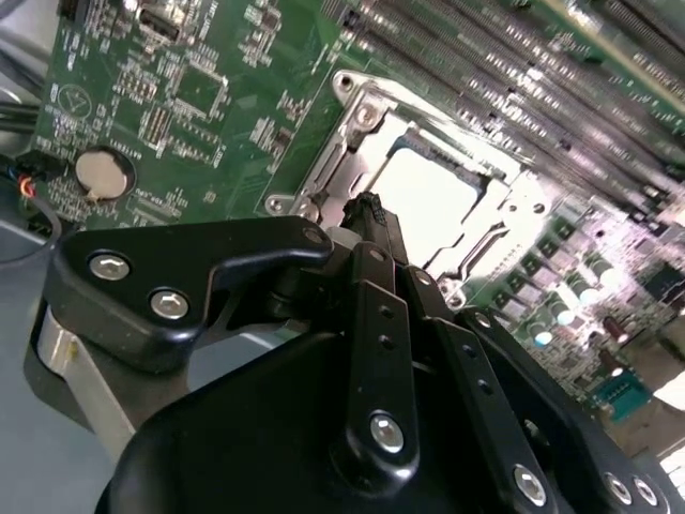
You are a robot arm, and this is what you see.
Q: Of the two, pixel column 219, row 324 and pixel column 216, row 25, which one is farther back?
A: Pixel column 216, row 25 is deeper.
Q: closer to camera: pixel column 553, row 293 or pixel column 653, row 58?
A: Pixel column 653, row 58, by the look of it.
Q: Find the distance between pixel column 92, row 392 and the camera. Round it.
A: About 7 cm.
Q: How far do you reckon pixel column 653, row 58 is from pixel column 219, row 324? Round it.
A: They're about 17 cm apart.
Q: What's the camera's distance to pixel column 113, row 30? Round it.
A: 15 cm.
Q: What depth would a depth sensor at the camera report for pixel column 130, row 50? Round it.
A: Roughly 15 cm.
